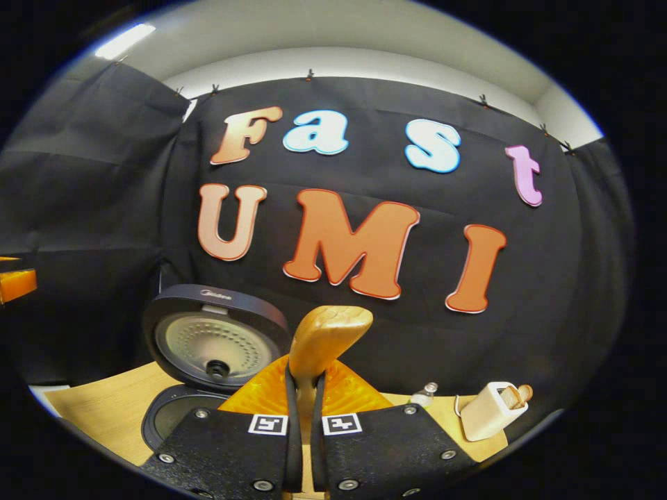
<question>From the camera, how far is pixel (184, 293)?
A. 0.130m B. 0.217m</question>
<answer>B. 0.217m</answer>
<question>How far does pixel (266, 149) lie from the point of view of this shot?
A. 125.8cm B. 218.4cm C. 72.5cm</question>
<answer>C. 72.5cm</answer>
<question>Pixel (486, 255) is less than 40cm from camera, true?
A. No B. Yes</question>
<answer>A. No</answer>
